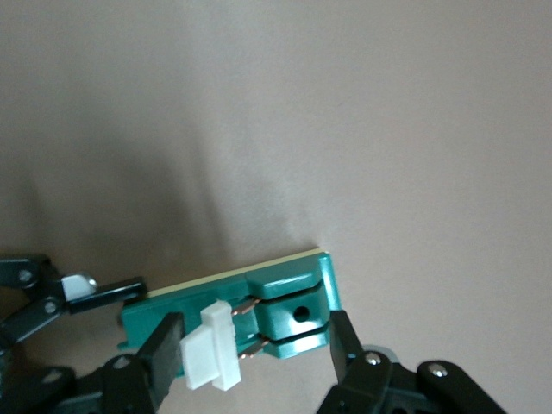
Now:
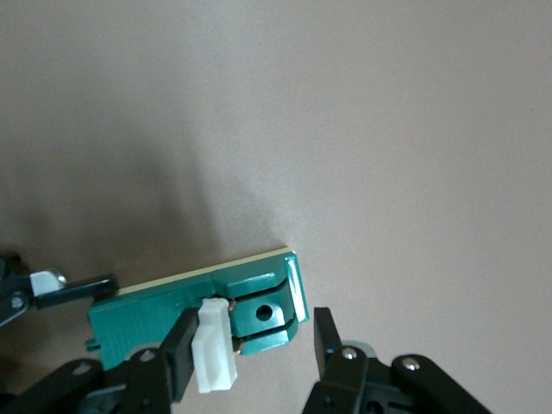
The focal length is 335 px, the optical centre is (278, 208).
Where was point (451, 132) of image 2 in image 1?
[486, 128]
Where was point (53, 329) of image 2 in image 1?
[83, 332]
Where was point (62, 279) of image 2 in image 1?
[93, 282]
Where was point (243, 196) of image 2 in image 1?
[274, 195]
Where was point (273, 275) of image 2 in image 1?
[308, 276]
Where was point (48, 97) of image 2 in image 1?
[77, 96]
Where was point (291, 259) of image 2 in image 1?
[325, 259]
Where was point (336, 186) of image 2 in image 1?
[368, 185]
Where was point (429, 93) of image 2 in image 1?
[463, 87]
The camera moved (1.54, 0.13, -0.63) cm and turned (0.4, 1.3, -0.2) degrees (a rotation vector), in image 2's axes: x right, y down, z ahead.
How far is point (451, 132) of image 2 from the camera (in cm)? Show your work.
Same point in image 1: (486, 128)
Lens distortion: small
Without the rotation = (486, 128) rotated by (-0.4, -1.3, 0.2) degrees = (476, 132)
Parallax in x = 476 − 451 = 25 px
Pixels from centre = 476 − 278 = 198 px
Depth = (focal length × move right − pixels from centre × move ahead) / parallax = (335 × 1.54 − 198 × (-0.63)) / 25 = (515.9 − (-124.74)) / 25 = 640.64 / 25 = 25.6 cm
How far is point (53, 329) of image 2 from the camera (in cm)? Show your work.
Same point in image 1: (83, 332)
Lens distortion: small
Without the rotation = (83, 332) rotated by (-0.4, -1.3, 0.2) degrees = (72, 336)
Parallax in x = 72 − 53 = 19 px
Pixels from centre = 72 − 278 = -206 px
Depth = (focal length × move right − pixels from centre × move ahead) / parallax = (335 × 1.54 − (-206) × (-0.63)) / 19 = (515.9 − 129.78) / 19 = 386.12 / 19 = 20.3 cm
